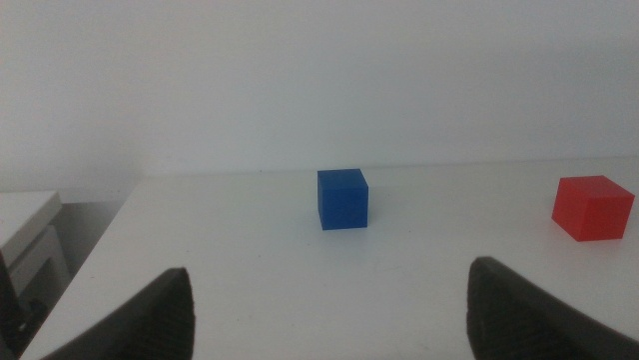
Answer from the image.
Query: Suppose someone exchanges the positions of the red cube located at [593, 201] and the blue cube located at [342, 186]; where would the red cube located at [593, 201] sit relative to the blue cube located at [342, 186] in the photo, right or left?
Result: left
Query: To bring the blue cube located at [342, 186] horizontally closer to the red cube located at [593, 201], is moving it rightward in the image the wrong way?
Result: no
